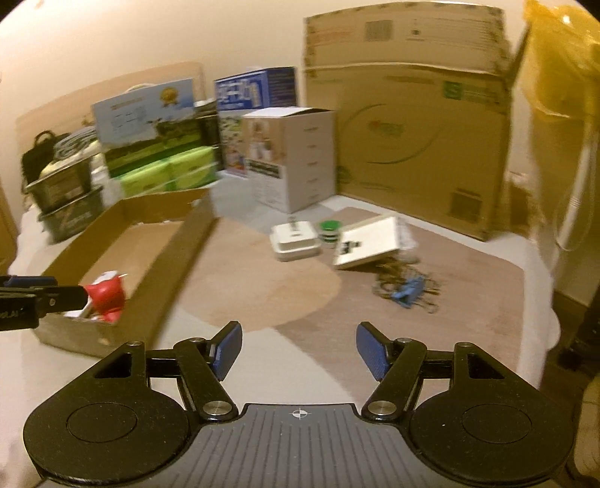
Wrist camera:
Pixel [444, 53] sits 29.2 centimeters from the camera.
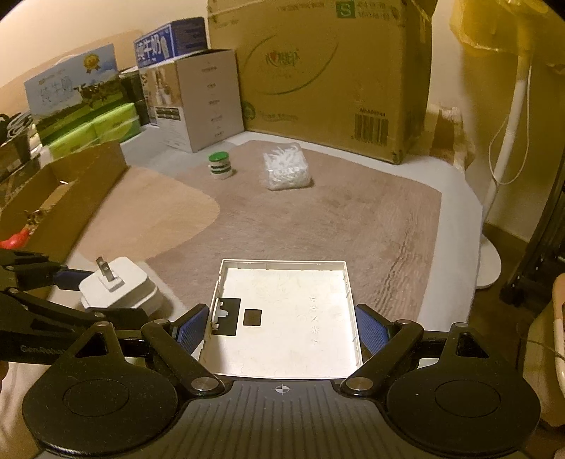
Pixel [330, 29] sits 28.3 centimeters from the camera.
